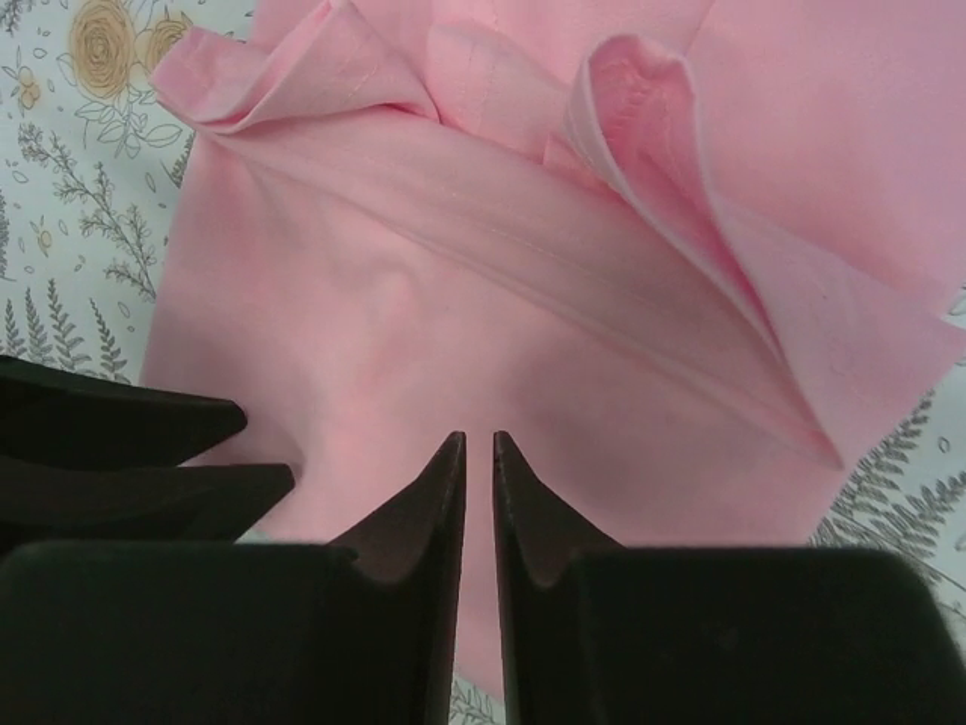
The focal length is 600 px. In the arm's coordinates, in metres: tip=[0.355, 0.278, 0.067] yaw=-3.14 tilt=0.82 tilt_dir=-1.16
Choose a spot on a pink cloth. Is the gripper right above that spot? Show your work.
Pink cloth: at (645, 237)
Where the gripper would land: (524, 418)
Gap right in the image ~ 0.036 m
Gap up in the image ~ 0.052 m
Image right, in the arm's axes = (cos(yaw), sin(yaw)) = (cos(-3.14), sin(-3.14)) = (-1.000, -0.002)
Image up, in the arm's axes = (-sin(yaw), cos(yaw)) = (0.002, -1.000)
Move = gap right * image right + gap up * image up = 0.036 * (-1.000, -0.002) + 0.052 * (0.002, -1.000) = (-0.036, -0.052) m
New position = tip + move = (0.355, 0.278) + (-0.036, -0.052) = (0.319, 0.226) m
Length of the move = sqrt((-0.036)**2 + (-0.052)**2) = 0.063 m
Lined up (within 0.02 m)? 0.063 >= 0.02, so no
